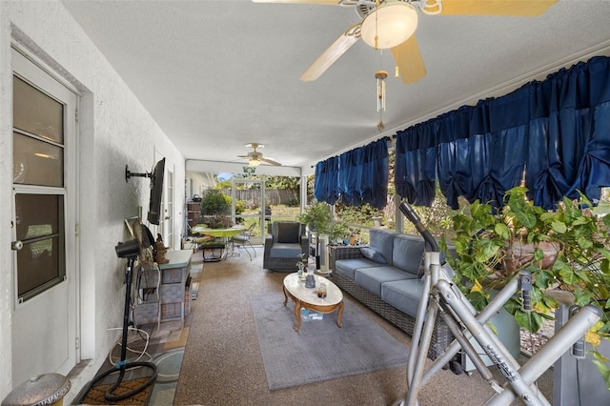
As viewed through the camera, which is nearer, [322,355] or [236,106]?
[322,355]

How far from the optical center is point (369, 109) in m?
3.04

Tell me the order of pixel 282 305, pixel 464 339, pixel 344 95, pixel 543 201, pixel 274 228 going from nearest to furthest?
pixel 464 339 → pixel 543 201 → pixel 344 95 → pixel 282 305 → pixel 274 228

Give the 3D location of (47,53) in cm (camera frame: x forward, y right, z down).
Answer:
(139, -141, -81)

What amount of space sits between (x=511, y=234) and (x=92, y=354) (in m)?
2.79

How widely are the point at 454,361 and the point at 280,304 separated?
1899mm

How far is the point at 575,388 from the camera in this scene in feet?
4.24

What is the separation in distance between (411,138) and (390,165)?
783mm

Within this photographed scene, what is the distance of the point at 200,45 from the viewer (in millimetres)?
1788

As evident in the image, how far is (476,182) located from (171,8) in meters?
2.81

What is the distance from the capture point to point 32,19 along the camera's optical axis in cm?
126

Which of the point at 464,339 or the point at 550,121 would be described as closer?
the point at 464,339

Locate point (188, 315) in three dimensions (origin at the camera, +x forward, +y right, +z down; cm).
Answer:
(288, -132, 127)

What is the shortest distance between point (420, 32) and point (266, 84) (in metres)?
1.33

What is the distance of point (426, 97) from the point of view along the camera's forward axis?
8.89 ft

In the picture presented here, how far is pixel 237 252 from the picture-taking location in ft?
20.7

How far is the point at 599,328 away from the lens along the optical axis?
3.04 feet

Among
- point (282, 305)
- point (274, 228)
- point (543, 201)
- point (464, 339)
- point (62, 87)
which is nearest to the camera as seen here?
point (464, 339)

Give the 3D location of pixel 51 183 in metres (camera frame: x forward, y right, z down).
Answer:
(1.62, -1.61, -0.12)

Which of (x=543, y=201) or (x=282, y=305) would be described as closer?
(x=543, y=201)

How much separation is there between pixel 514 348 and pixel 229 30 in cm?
328

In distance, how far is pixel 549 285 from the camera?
1030mm

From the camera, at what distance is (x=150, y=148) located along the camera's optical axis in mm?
3328
